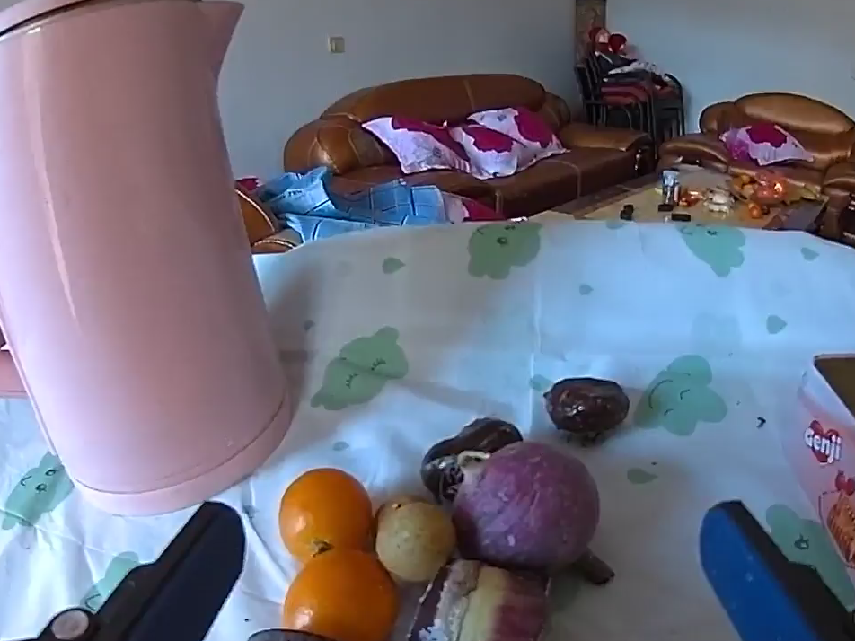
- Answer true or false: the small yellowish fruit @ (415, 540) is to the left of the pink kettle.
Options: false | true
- false
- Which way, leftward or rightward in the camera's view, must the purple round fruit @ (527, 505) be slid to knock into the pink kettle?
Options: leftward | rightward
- leftward
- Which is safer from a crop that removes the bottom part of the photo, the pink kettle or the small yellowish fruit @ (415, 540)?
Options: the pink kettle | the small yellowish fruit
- the pink kettle
